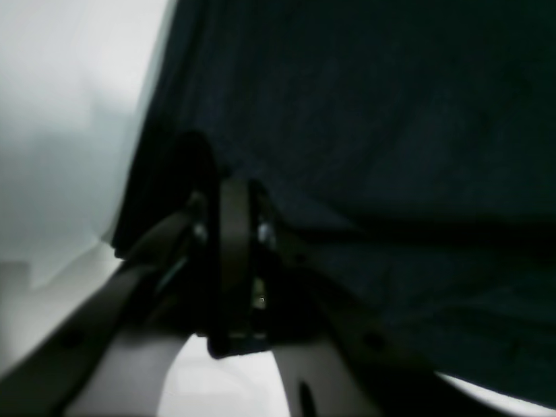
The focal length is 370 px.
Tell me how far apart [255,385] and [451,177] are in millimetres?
140

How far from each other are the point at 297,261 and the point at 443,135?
14.2 cm

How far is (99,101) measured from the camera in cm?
15.2

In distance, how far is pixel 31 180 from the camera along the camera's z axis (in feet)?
0.469

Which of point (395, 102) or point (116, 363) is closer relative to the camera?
point (116, 363)

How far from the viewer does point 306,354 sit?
2.99 inches

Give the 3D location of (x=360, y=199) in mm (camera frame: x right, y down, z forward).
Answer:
(38, -4, 183)

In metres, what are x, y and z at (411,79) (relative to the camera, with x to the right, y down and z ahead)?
(0.065, -0.064, 0.191)

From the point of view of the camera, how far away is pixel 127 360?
2.53 inches

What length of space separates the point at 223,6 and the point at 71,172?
0.102 metres

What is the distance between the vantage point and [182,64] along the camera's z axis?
0.164 metres

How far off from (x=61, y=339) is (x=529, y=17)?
28.8 cm

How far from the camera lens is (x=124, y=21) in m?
0.156

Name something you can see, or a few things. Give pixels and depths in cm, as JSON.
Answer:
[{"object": "cloth", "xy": [427, 93], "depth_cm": 19.3}]

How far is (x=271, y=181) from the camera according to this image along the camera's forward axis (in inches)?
6.71

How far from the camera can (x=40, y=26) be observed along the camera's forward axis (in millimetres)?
144

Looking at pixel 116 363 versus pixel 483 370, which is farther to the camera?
pixel 483 370
